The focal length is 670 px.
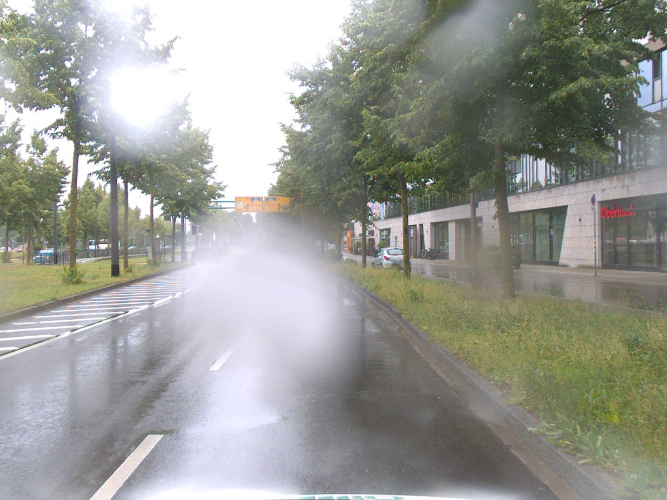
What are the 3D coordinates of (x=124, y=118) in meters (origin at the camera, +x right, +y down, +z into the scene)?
(-8.04, -4.80, 25.60)

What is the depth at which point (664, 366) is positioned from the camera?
670 centimetres

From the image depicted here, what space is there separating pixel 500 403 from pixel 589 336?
319cm

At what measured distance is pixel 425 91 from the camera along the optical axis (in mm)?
15900

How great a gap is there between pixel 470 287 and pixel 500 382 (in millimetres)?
9835

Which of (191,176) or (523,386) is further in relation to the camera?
(191,176)

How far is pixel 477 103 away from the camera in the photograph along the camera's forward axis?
15.8m

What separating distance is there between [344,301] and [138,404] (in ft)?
172

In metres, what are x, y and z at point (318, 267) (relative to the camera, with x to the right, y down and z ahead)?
(-0.98, 1.10, 43.46)

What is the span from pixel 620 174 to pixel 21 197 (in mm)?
40560

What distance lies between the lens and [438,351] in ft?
32.3

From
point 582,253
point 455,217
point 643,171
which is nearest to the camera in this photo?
point 643,171

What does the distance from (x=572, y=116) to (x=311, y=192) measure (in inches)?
1554

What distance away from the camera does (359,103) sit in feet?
80.4

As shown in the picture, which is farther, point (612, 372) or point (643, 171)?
point (643, 171)

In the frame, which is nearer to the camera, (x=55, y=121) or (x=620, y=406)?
(x=620, y=406)

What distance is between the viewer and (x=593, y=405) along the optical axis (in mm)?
5249

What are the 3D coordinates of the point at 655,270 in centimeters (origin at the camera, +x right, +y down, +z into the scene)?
(1432, 87, 3034)

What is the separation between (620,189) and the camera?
34690 mm

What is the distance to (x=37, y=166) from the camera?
50.4 meters

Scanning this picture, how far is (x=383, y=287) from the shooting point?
67.5 ft

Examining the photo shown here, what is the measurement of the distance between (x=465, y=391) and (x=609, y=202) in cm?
3259

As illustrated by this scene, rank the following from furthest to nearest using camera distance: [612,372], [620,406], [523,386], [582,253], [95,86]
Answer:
[582,253]
[95,86]
[612,372]
[523,386]
[620,406]
